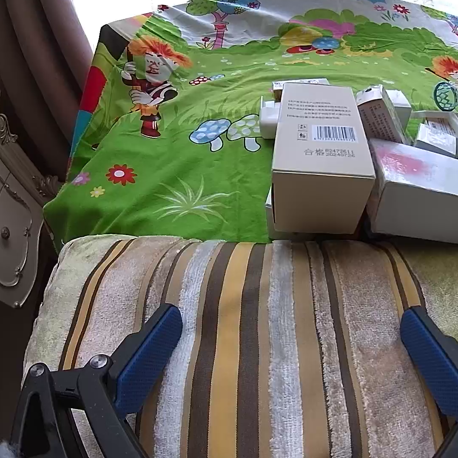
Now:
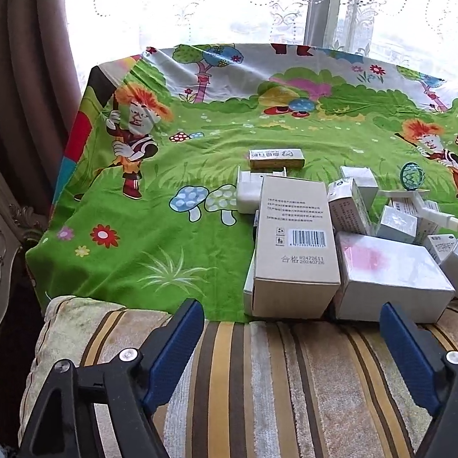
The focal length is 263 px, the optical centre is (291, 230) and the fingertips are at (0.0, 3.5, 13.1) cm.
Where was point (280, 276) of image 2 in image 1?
[302, 168]
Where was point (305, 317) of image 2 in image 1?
[335, 231]
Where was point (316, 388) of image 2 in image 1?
[347, 312]
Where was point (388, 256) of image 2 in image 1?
[429, 164]
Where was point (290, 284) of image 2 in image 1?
[315, 176]
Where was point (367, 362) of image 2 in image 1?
[405, 286]
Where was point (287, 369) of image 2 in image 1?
[313, 287]
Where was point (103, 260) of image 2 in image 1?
[119, 197]
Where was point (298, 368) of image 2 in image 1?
[326, 286]
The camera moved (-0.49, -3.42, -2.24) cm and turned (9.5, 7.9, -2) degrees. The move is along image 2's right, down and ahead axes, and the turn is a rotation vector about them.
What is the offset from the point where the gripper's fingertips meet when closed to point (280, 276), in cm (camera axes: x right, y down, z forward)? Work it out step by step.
Same point in image 1: (302, 168)
Lens distortion: small
Corrected for the turn = (302, 168) rotated by (-9.5, -7.9, 2) degrees = (267, 212)
Disparity in y = 212 - 276 = -64 px
Pixels from centre = 212 - 230 = -18 px
Depth = (focal length * move down - pixels from centre * move ahead) / disparity = (263 * (-3.42) - (-18) * (-2.24)) / (-64) = (-899.46 - 40.32) / (-64) = -939.78 / (-64) = 14.7 cm
Right of the camera = (x - centre x) * depth / focal length = (280 - 291) * 14.7 / 263 = -0.6 cm
Down from the camera = (y - centre y) * depth / focal length = (276 - 230) * 14.7 / 263 = 2.6 cm
From the fingertips = (right, down, depth) - fingertips = (-0.6, 2.6, 14.7) - (0.0, 3.5, 13.1) = (-0.6, -0.9, 1.6) cm
If I closed now, would that point be between the fingertips? no
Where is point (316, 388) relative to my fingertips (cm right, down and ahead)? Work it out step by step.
Same point in image 1: (347, 312)
Lens distortion: too large to triangulate
Depth by eye: about 12.1 cm
Right of the camera: about 1.4 cm
Down from the camera: about 8.4 cm
From the fingertips = (right, down, depth) - fingertips = (1.4, 8.4, 12.1) - (0.0, 3.5, 13.1) = (1.4, 4.9, -1.0) cm
If I closed now, would that point be between the fingertips? no
